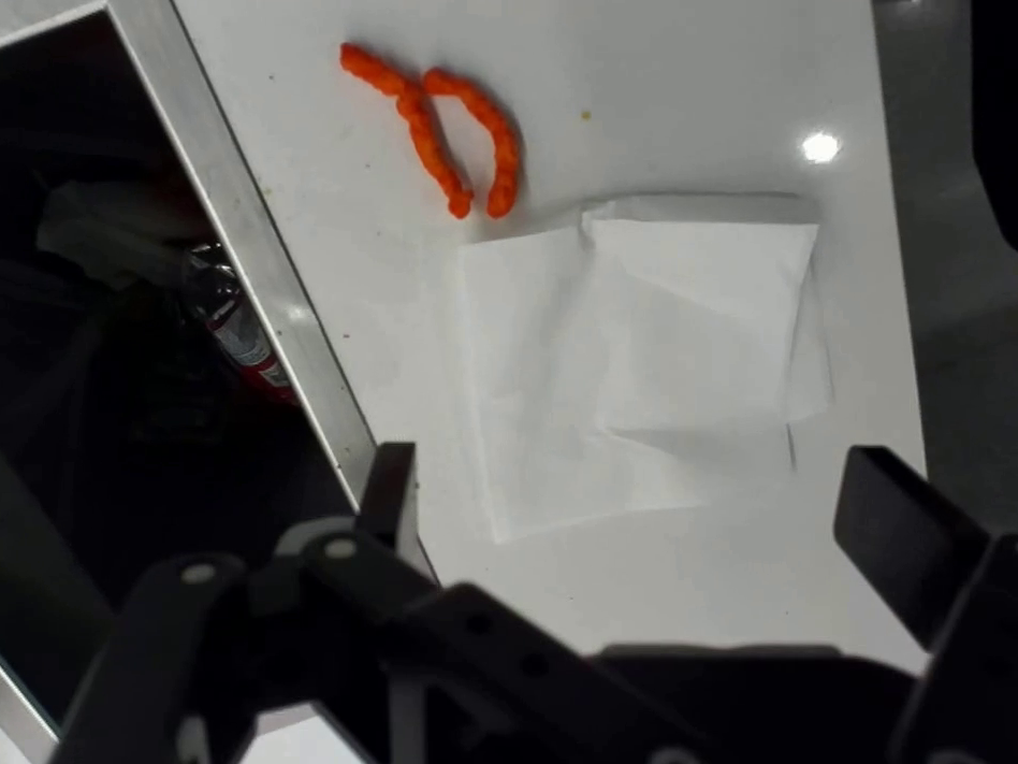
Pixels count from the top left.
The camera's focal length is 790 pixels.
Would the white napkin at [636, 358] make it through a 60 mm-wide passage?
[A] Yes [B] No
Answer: B
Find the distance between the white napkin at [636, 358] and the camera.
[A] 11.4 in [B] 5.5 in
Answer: A
